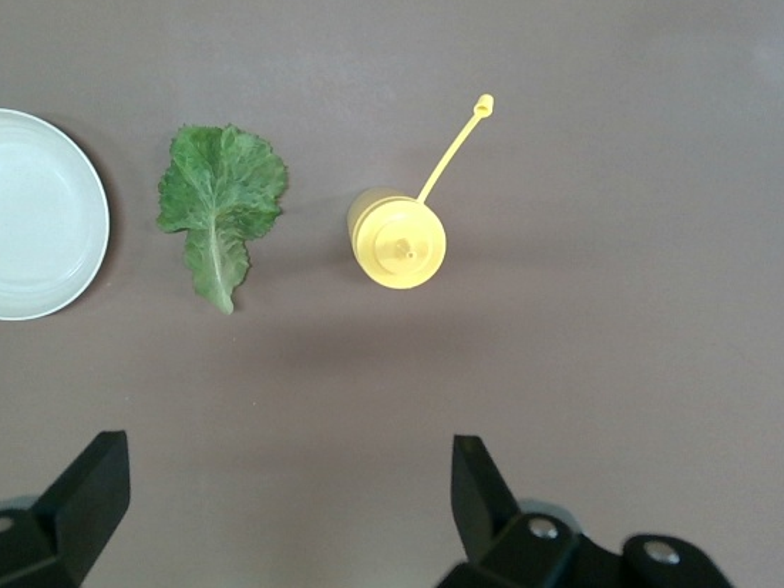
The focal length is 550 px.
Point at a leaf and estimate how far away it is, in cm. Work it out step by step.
Pixel: (222, 185)
Edge pixels: (185, 260), (248, 133)
Apparent size = √((248 − 185)² + (260 − 133)²) = 142 px
Actual size ≈ 13.6 cm
Depth = focal length × actual size ÷ apparent size = 550 × 13.6 ÷ 142 = 52.7 cm
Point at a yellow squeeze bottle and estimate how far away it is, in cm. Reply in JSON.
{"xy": [396, 232], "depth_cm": 36.6}
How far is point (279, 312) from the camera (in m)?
0.55
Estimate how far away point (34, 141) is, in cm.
51.0
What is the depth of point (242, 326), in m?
0.55
